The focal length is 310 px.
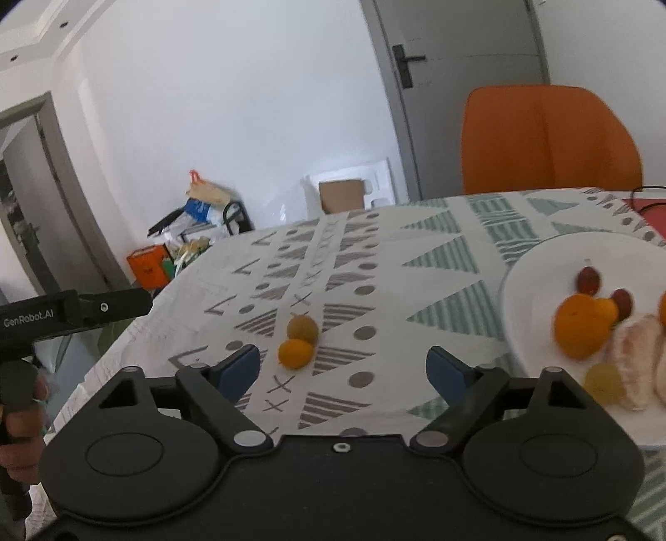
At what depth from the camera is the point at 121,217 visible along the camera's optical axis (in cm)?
214.2

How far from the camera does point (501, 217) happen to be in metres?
0.342

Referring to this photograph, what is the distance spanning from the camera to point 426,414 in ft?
0.573

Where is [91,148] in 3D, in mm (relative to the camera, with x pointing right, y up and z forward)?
(-2067, 1042, 1768)

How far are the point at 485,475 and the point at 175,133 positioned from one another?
2186 mm

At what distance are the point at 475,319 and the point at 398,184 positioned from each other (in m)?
1.513

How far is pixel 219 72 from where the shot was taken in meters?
1.410

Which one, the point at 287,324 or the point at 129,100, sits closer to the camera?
the point at 287,324

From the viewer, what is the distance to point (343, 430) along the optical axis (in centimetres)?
18.2

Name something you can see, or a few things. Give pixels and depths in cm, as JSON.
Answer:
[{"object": "white plate", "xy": [537, 266], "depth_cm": 21.1}]

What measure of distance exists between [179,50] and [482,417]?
216.7 centimetres

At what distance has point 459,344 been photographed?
0.696 feet

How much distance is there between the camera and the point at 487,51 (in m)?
1.114

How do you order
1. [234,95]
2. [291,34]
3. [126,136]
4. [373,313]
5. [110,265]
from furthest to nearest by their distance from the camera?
[110,265] > [126,136] > [234,95] > [291,34] > [373,313]

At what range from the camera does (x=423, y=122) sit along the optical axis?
1.408 metres

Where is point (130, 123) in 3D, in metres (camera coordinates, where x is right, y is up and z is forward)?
(-1.517, 1.083, 1.639)

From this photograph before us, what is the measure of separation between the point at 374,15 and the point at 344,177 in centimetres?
91.3

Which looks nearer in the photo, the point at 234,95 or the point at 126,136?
the point at 234,95
